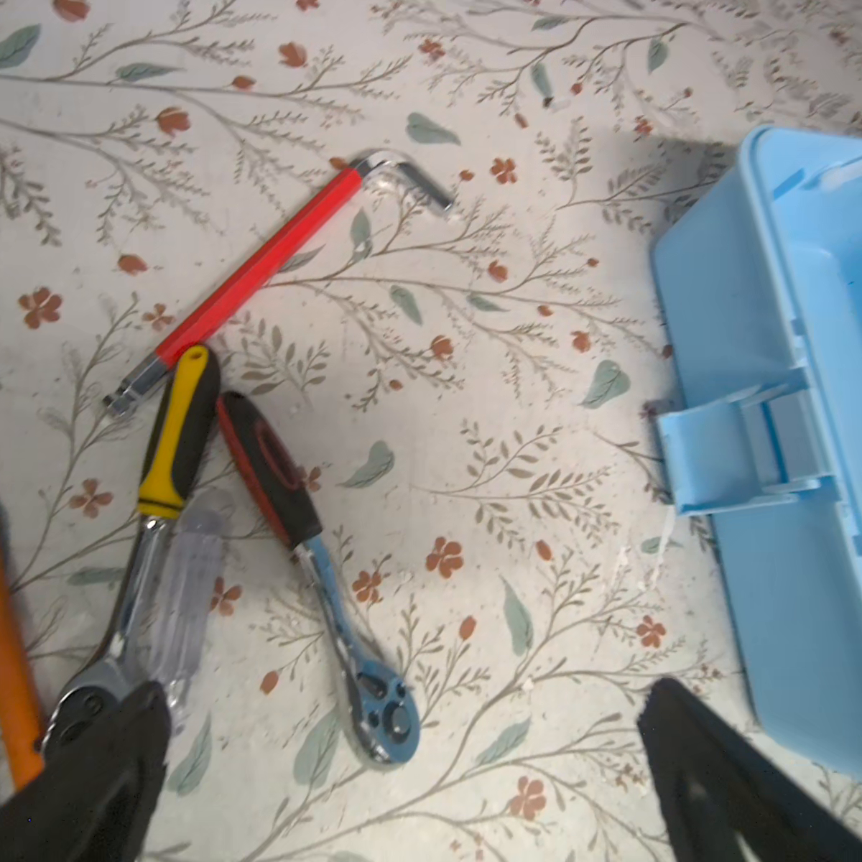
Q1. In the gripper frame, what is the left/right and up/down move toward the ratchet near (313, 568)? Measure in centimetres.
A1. left: 3.4cm; down: 4.0cm

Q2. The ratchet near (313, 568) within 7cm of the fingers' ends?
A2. no

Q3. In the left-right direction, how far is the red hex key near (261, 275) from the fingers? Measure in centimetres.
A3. left: 6.2cm

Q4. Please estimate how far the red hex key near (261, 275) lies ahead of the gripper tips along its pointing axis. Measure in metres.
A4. 0.163m

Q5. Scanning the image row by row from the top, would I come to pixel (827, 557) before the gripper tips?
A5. yes

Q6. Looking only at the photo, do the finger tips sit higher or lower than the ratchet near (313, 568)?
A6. lower

